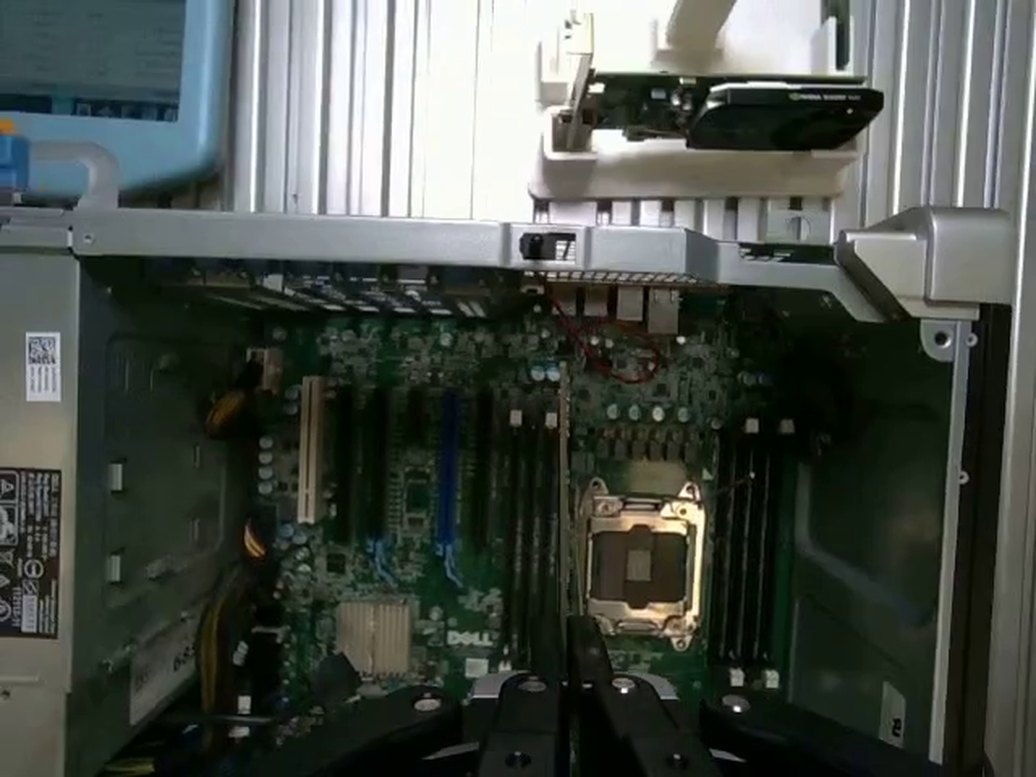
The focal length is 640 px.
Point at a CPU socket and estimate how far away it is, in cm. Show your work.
Location: (645, 541)
Edges: (638, 633), (643, 496)
Size in pixels = √((643 - 638)² + (633 - 496)²) = 137 px
Real size ≈ 8.3 cm
Depth = focal length × real size / size in pixels = 640 × 8.3 / 137 = 38.8 cm
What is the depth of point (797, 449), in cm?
38.0
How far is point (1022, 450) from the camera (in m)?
0.397
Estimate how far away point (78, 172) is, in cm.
35.6
